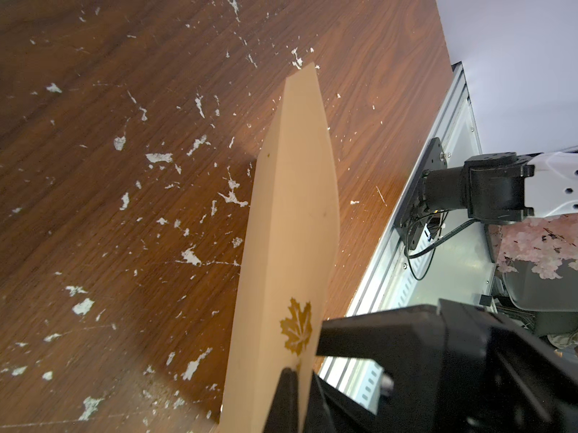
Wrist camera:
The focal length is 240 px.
Distance of the spot at pixel <470, 248> from the lens?

approximately 60.8 centimeters

Work out how far the spot at pixel <223, 292> is from the camera's viewpoint.

approximately 20.1 centimeters

The spot at pixel <348, 216>: more than 20 centimeters from the lens or not?

yes

If you stretched a string from the spot at pixel <205, 301> straight to the spot at pixel <223, 292>, how long would it be?

approximately 1.6 centimeters

